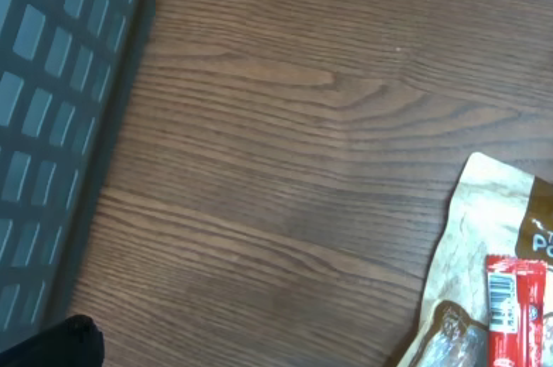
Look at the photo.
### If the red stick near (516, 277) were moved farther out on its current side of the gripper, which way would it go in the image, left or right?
right

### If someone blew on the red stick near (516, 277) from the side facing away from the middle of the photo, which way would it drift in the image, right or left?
left

